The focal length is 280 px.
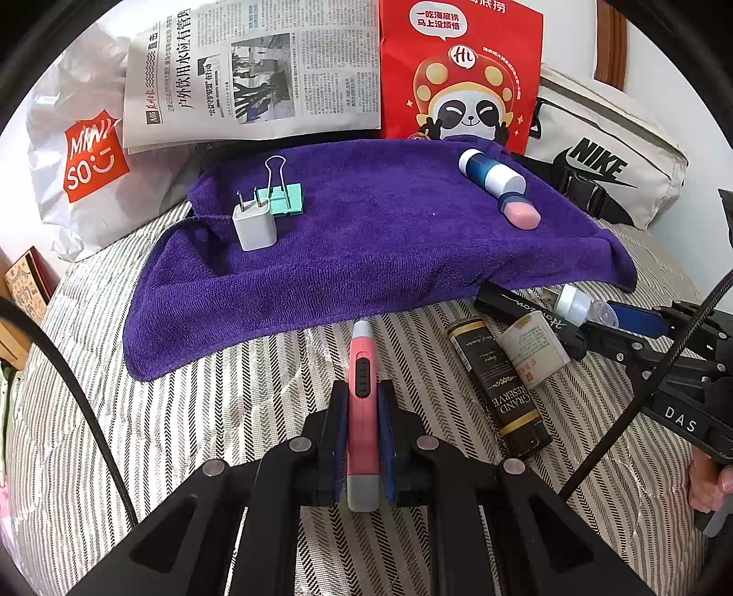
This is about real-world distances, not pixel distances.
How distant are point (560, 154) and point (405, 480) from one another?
0.450 metres

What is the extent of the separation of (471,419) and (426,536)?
57 millimetres

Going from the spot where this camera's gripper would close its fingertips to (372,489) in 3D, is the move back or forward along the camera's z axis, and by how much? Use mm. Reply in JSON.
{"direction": "back", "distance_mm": 38}

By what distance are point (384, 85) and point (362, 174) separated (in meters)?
0.113

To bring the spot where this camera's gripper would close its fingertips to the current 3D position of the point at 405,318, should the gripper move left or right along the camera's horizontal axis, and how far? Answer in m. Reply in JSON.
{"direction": "right", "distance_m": 0.025}

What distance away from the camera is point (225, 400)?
123 mm

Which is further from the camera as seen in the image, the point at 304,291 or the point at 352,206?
the point at 352,206

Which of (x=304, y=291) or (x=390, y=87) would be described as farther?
(x=390, y=87)

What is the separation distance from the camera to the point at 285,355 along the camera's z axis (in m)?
0.139

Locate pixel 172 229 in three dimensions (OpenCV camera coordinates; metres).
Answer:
(-0.125, -0.058, 0.149)

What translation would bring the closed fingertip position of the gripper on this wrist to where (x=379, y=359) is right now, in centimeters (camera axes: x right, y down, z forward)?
(0.9, -1.4, 0.8)

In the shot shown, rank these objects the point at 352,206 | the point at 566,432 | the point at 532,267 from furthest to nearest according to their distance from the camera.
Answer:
1. the point at 352,206
2. the point at 532,267
3. the point at 566,432

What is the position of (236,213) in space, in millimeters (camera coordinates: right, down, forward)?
(-87, -73, 173)

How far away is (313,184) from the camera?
25.4 cm

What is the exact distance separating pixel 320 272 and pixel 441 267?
2.40 inches

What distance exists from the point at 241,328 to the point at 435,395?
103 mm

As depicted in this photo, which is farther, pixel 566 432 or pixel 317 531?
pixel 566 432

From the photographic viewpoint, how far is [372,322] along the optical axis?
0.497 ft

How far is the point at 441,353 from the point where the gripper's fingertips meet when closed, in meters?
0.046

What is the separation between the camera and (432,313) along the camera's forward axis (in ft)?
0.512

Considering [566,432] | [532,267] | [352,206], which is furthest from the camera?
[352,206]

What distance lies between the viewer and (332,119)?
23.9 centimetres

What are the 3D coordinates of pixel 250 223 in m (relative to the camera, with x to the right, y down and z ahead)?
(-0.075, -0.064, 0.173)

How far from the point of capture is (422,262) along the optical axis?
13.4 centimetres

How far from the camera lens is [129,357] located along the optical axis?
0.123m

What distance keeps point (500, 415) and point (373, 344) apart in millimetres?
68

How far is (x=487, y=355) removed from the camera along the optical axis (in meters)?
0.127
